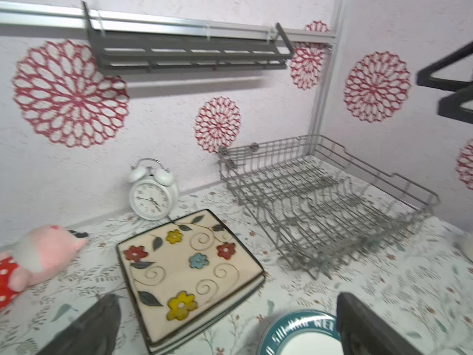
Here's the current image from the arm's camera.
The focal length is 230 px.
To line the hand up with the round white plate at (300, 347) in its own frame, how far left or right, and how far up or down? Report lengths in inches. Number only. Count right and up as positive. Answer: [+4.3, -11.1]
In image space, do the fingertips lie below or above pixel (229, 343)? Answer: above
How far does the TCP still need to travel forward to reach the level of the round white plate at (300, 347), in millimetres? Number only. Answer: 134
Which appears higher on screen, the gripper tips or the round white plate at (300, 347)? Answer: the gripper tips
